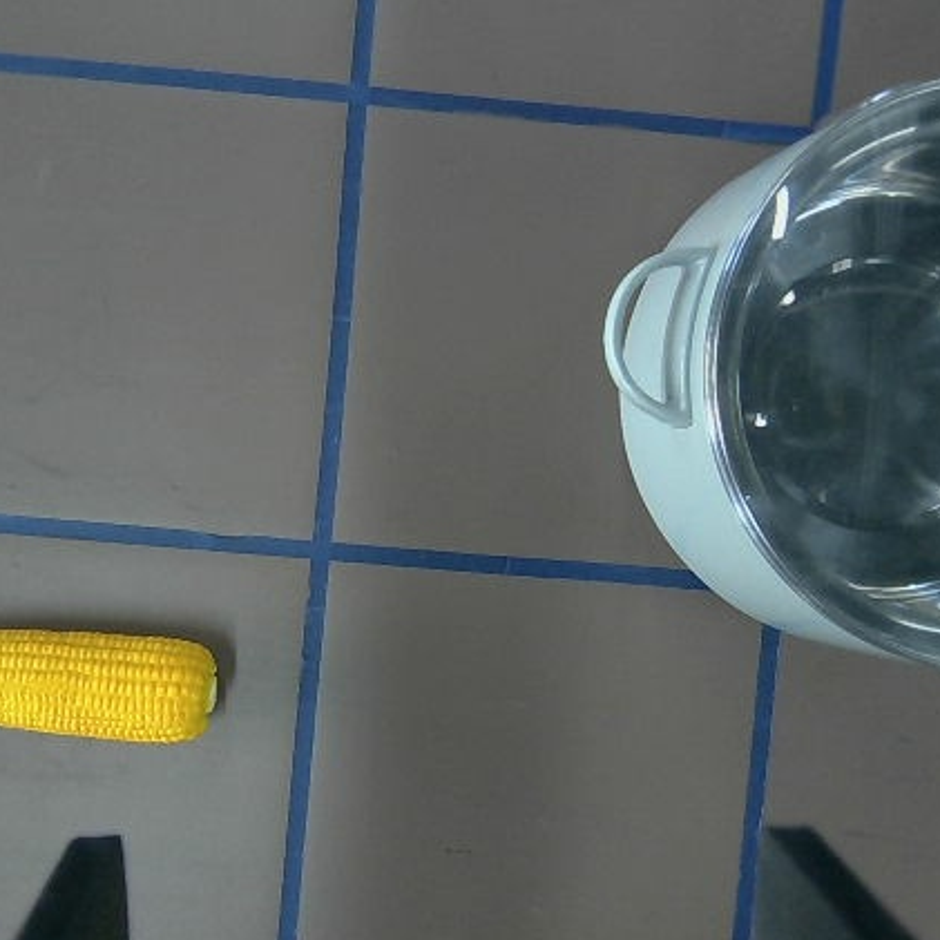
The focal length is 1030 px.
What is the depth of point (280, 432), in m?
0.538
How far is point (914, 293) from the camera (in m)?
0.500
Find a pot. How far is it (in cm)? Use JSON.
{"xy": [833, 353], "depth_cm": 50.1}
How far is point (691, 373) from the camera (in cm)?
41.7
